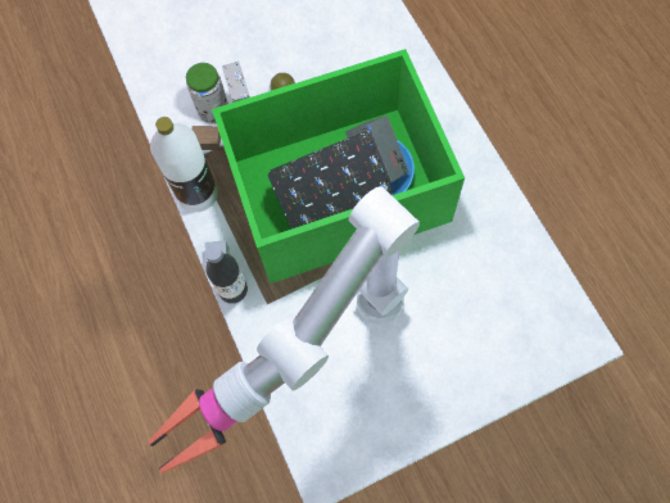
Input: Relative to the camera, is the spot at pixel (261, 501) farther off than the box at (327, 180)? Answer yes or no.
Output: yes
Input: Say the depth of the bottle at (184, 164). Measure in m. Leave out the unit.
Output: 1.45
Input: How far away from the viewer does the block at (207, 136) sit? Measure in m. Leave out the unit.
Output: 1.68
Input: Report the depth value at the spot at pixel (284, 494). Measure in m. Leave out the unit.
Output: 2.21
